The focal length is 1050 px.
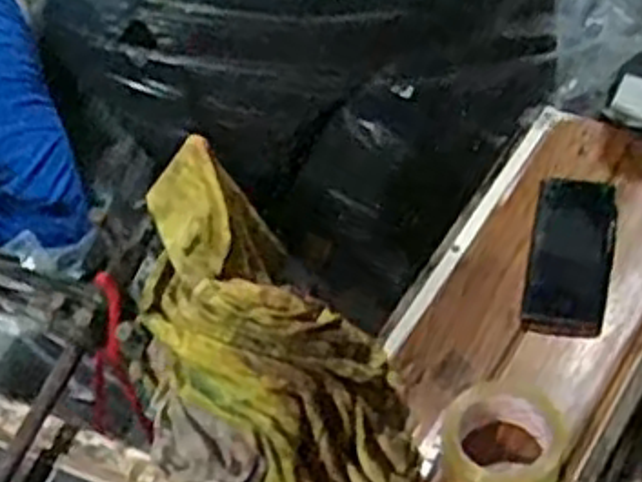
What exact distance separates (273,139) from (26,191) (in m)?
0.312

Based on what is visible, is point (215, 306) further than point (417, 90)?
No

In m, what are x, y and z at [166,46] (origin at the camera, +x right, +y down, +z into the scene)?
(-0.177, -0.222, 1.216)

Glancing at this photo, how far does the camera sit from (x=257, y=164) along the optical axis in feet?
4.504

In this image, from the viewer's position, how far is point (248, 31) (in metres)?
1.189

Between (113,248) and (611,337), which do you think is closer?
(611,337)

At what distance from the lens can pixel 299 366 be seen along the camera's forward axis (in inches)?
28.47

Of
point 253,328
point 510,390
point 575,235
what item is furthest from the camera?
point 575,235

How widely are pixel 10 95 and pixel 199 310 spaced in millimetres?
589

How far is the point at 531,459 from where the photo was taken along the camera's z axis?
93.3 centimetres

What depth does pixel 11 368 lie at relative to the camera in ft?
3.814

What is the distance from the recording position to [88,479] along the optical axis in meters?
0.748

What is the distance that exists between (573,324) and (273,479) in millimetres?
403

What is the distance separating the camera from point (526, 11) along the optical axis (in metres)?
1.282

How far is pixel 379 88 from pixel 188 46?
0.228 meters

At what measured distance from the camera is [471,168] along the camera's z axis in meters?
1.338

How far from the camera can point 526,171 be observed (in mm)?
1080

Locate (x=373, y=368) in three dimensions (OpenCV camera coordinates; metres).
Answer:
(0.039, 0.095, 0.785)

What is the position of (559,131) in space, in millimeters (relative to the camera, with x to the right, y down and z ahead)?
(248, -114, 1091)

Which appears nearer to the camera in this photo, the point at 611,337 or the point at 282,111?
the point at 611,337

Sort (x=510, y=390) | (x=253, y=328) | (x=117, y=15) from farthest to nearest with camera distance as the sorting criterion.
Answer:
(x=117, y=15) → (x=510, y=390) → (x=253, y=328)

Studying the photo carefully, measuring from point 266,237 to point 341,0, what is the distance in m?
0.293

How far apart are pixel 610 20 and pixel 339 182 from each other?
0.423 meters
